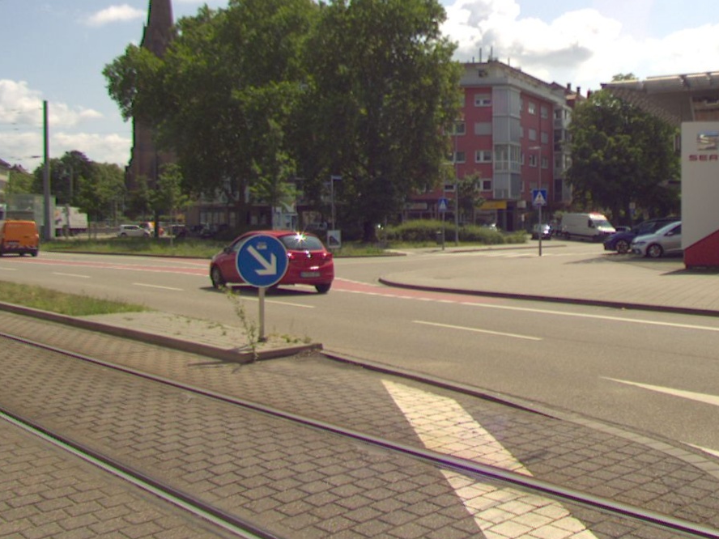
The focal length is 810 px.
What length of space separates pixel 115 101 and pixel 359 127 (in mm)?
24291

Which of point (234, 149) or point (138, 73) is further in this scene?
point (138, 73)

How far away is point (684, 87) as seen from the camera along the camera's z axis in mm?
32893

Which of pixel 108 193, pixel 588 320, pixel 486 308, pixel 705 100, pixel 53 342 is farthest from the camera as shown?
pixel 108 193

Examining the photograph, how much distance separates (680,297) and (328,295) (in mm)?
7499

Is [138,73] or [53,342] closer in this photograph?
[53,342]

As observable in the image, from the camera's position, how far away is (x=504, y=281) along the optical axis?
68.9 feet

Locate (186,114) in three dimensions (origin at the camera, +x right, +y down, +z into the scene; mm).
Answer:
(-12981, -11497, 62612)

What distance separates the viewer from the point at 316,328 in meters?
11.6

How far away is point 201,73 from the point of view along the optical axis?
58.6 metres

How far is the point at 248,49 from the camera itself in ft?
197

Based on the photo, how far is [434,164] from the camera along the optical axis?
57175 mm

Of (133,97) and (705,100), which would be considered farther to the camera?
(133,97)

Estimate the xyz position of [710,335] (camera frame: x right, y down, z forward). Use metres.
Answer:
(4.63, 0.85, 10.29)

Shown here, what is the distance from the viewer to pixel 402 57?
2175 inches

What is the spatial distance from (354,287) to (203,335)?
10.9 meters

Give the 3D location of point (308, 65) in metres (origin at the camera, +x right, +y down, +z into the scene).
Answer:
(-3.33, -13.21, 53.83)

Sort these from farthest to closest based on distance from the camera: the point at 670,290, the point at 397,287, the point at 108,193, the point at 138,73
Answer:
the point at 138,73
the point at 108,193
the point at 397,287
the point at 670,290

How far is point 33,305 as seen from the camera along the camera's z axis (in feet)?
48.7

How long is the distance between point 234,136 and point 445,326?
178ft

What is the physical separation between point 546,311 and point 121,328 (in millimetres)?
6994

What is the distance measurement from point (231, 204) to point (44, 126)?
56.4 feet

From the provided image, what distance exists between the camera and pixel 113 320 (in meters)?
11.7
